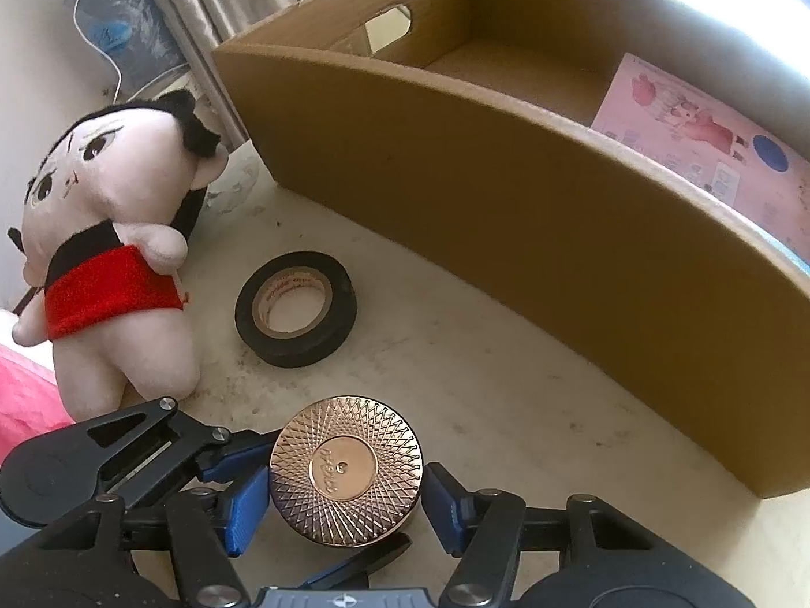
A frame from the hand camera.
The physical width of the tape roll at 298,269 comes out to 6.2 cm.
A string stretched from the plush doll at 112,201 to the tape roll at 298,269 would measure 11.0 cm.
